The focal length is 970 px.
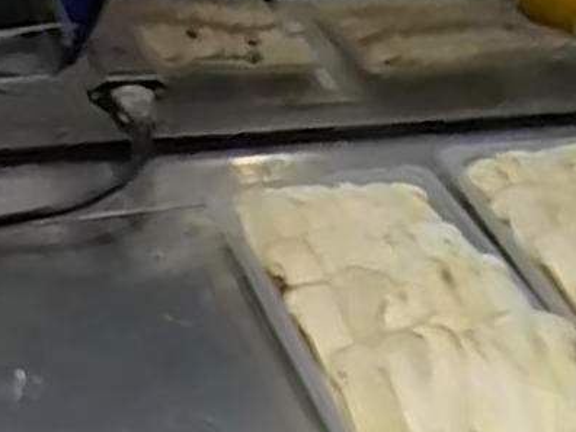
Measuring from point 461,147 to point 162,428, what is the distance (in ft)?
0.963

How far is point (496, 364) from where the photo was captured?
0.485m

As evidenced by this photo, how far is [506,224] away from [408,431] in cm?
17.7

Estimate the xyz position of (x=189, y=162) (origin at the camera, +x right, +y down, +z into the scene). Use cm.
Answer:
(-6.0, -3.3, 59.3)

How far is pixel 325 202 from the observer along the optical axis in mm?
553

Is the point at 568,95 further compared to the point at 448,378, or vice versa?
the point at 568,95

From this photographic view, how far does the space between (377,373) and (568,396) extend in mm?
93

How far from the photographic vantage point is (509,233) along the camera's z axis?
583 mm

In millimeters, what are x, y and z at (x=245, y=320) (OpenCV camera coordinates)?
(-22, 52, 495)

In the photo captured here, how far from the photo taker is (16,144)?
21.50 inches

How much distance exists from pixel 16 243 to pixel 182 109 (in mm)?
169

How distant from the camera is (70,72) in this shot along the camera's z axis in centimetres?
52.9

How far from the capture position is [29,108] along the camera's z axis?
532 millimetres

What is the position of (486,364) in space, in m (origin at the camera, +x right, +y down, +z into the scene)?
(0.092, 0.069, 0.482)

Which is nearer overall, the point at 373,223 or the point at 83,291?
the point at 83,291

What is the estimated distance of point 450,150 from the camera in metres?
0.638

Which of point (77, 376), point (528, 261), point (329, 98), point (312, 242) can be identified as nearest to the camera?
point (77, 376)

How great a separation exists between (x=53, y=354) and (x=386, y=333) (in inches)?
6.27

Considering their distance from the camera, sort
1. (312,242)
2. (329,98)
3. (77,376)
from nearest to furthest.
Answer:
1. (77,376)
2. (312,242)
3. (329,98)

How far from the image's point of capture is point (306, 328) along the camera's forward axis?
486 millimetres

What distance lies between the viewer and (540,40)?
2.228ft

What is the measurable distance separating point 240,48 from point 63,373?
0.926 ft

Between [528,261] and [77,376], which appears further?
[528,261]
